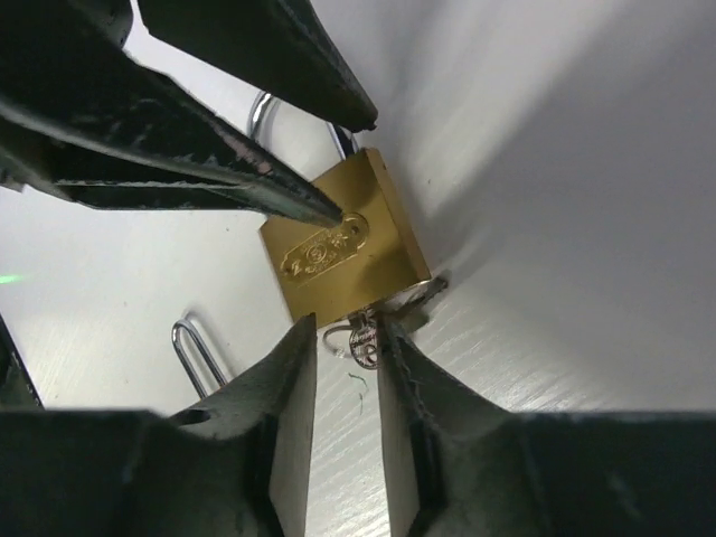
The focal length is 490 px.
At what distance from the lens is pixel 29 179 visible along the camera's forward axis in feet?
0.394

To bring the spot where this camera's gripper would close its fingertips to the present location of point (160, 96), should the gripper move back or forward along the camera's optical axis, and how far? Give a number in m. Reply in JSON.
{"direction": "back", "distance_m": 0.057}

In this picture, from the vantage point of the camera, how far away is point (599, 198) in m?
0.138

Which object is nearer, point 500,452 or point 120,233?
point 500,452

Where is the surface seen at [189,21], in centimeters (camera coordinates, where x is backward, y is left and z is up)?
(-13.2, 4.6, 6.8)

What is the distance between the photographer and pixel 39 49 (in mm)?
69

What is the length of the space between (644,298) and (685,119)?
0.157 ft

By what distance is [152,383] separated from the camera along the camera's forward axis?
0.294 metres

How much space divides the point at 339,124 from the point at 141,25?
0.160 m

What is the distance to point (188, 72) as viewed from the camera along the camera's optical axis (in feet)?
0.769

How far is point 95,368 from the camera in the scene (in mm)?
336

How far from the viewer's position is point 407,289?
161 mm

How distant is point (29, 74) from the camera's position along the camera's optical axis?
6.8cm

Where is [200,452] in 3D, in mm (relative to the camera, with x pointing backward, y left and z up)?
(-47, 16, -18)

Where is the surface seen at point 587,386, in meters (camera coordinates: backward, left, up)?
(-0.147, -0.070, -0.036)

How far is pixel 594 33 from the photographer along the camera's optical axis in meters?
0.133

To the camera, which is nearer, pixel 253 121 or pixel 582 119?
pixel 582 119

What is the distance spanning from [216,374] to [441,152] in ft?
0.532

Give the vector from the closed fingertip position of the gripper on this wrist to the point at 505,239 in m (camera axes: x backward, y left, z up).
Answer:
(-0.006, -0.051, 0.026)

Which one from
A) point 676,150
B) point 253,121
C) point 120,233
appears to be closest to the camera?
point 676,150

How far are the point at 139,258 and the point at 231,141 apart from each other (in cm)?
20.1

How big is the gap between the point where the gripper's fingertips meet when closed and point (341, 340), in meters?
0.052

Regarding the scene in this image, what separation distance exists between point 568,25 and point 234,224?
159mm

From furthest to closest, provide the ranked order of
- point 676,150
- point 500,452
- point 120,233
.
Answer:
point 120,233 > point 676,150 > point 500,452

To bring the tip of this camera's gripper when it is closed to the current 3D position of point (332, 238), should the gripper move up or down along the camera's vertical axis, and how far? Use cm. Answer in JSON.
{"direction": "up", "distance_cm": 2.8}

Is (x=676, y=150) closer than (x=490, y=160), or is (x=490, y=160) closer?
(x=676, y=150)

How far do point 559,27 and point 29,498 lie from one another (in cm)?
15.7
